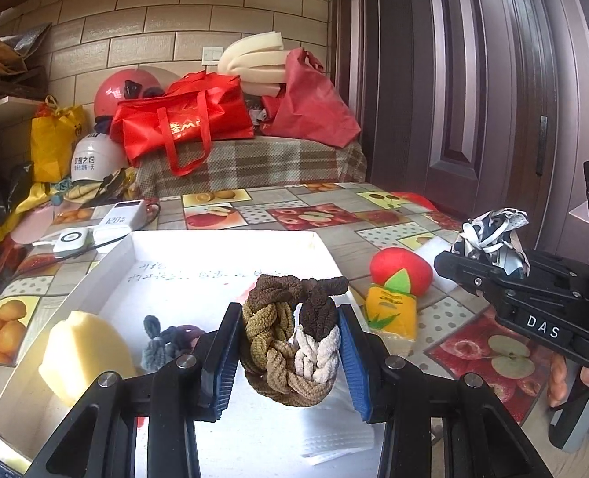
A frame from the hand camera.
**Estimate, in the real 3D scene, the distance from the red plush fruit located at 400,267 to the folded white cloth located at 335,438. Tell me briefly.**
It comes to 18.1 cm.

**Report the depth value at the power bank located at 121,223. Tell me briefly.**
It's about 35.0 cm away.

**Of the white box located at 221,249 and the yellow tissue packet located at 393,313, which sits deeper in the scene? Tell me briefly.**
Farther: the white box

**distance from the dark grey scrunchie located at 166,345 to the power bank located at 121,223? Tell me briefly.**
Around 28.5 cm.

